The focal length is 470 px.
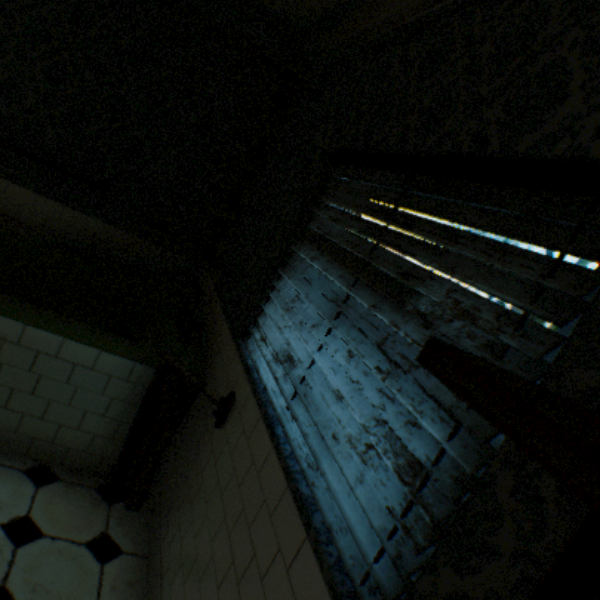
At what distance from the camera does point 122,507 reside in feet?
9.06

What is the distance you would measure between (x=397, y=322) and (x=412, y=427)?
0.34 m

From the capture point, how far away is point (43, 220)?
3658 mm

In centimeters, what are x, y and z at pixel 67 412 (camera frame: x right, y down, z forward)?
(-136, 66, 271)

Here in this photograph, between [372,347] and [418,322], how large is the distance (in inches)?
8.0

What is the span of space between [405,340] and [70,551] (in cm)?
202

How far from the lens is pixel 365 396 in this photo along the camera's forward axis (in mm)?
1525

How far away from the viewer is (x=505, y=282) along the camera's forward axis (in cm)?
119

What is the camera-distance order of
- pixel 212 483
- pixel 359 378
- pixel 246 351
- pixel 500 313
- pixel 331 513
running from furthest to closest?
pixel 246 351 > pixel 212 483 > pixel 359 378 > pixel 331 513 > pixel 500 313

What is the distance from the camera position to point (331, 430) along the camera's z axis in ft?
5.22

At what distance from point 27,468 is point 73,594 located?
0.82m

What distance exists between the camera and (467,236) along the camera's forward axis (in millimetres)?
1389

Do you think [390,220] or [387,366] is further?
[390,220]

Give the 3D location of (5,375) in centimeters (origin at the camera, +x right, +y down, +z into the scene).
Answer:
(-164, 42, 254)

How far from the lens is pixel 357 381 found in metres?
1.54

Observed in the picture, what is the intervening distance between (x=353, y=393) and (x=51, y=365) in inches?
74.2

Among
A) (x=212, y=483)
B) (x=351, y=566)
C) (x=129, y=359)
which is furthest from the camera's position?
(x=129, y=359)

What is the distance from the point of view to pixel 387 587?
1142mm

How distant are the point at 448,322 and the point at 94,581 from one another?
2.10 m

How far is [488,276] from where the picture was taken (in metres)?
1.25

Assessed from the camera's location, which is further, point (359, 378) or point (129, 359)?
point (129, 359)

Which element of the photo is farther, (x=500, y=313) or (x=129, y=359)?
(x=129, y=359)

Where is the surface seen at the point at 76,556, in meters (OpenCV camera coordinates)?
(-1.10, 1.26, 2.32)
